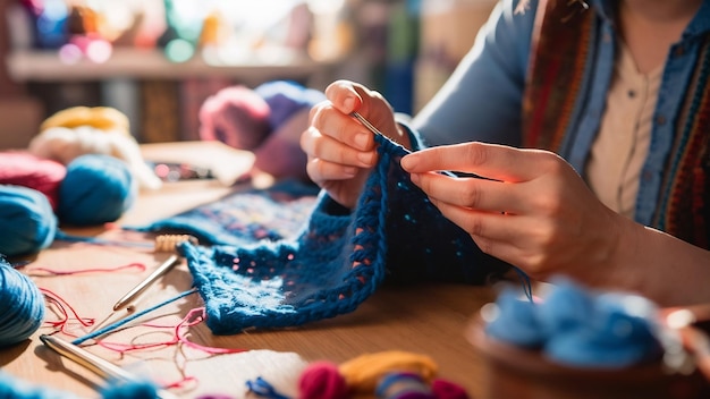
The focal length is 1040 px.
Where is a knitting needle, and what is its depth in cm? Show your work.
Location: (380, 133)
Opposite edges: (351, 115), (481, 177)
Apparent size = sqrt((481 - 351)**2 + (177 - 115)**2) = 144 px
Physical size ~ 13.6 cm
Distance from the camera = focal length * physical size / apparent size = 1040 * 13.6 / 144 = 98.2 cm
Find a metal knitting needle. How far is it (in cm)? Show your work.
Location: (146, 282)
Opposite edges: (113, 310), (178, 256)
Apparent size = sqrt((178 - 113)**2 + (310 - 256)**2) = 85 px
Physical size ~ 8.2 cm
Distance from the camera = focal length * physical size / apparent size = 1040 * 8.2 / 85 = 100.3 cm
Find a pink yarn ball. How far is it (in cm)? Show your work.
Location: (235, 118)
Opposite edges: (200, 115), (268, 120)
Apparent size = sqrt((268 - 200)**2 + (120 - 115)**2) = 68 px
Physical size ~ 10.0 cm
Distance from the camera = focal length * physical size / apparent size = 1040 * 10.0 / 68 = 152.9 cm
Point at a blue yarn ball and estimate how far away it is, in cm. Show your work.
Location: (95, 190)
Opposite edges: (57, 213), (129, 170)
Apparent size = sqrt((129 - 57)**2 + (213 - 170)**2) = 84 px
Physical size ~ 10.0 cm
Distance from the camera = focal length * physical size / apparent size = 1040 * 10.0 / 84 = 123.8 cm
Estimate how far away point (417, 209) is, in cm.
99.7
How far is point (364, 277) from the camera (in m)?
0.923
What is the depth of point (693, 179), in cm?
110.4
